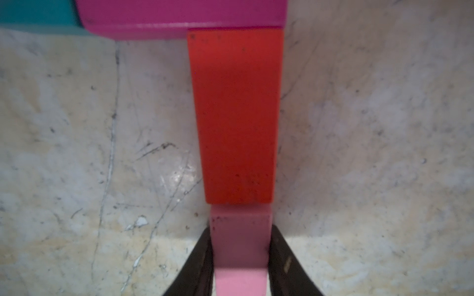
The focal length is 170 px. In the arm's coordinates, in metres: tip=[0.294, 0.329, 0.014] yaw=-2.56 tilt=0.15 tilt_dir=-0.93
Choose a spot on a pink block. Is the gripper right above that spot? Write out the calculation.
Pink block: pixel (241, 224)
Going straight down, the gripper lands at: (238, 241)
Gap right in the picture ≈ 0.002 m
Gap up in the picture ≈ 0.021 m
Picture right, in the arm's axes = (cos(yaw), sin(yaw)) = (cos(-2.56), sin(-2.56)) = (-0.836, -0.549)
Picture up, in the arm's axes = (-sin(yaw), cos(yaw)) = (0.549, -0.836)
Move = gap right · picture right + gap up · picture up = 0.002 · (-0.836, -0.549) + 0.021 · (0.549, -0.836) = (0.010, -0.019) m
Target = tip + move = (0.294, 0.329) + (0.010, -0.019) = (0.304, 0.310) m
Distance to move = √(0.010² + (-0.019)²) = 0.021 m
Lined up (within 0.02 m)? 0.021 ≥ 0.02, so no
